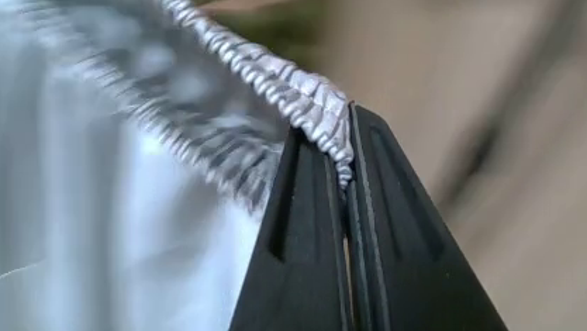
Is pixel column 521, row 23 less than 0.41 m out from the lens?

Nope

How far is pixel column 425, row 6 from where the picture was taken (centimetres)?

I'd estimate 62.5 cm.

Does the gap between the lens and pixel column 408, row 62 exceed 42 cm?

Yep

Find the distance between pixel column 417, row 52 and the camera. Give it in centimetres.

The camera is 66.4 cm from pixel column 417, row 52.

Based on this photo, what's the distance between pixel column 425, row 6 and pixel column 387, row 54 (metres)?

They're about 0.090 m apart.

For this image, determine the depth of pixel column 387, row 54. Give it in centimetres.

Looks like 68.0 cm.

